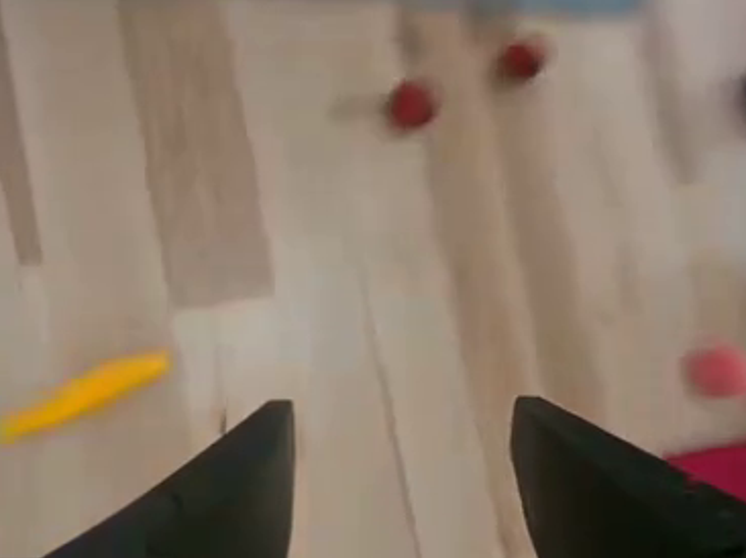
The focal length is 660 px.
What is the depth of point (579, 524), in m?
0.08
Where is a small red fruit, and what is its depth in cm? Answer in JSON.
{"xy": [410, 102], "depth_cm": 31.1}
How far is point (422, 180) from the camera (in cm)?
32.4
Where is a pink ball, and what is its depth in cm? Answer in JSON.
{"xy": [722, 373], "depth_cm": 37.0}
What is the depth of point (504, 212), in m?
0.34
